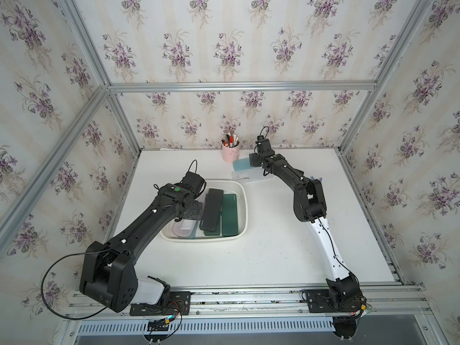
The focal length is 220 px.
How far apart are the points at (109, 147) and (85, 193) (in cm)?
26.2
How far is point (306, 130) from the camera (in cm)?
120.0
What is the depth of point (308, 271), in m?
0.83
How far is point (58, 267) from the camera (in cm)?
39.1
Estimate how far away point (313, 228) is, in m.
0.70
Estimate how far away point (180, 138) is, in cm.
121.1
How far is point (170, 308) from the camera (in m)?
0.73
